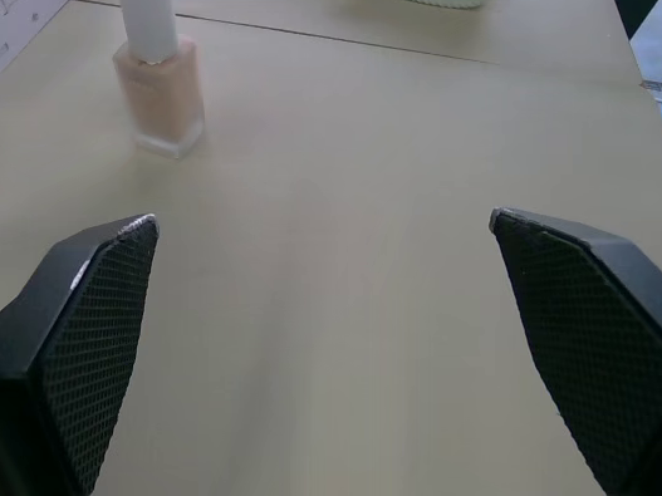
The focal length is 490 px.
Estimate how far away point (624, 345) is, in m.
0.064
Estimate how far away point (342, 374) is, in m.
0.210
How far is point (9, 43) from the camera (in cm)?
32.4
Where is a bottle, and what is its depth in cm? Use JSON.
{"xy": [155, 63], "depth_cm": 24.2}
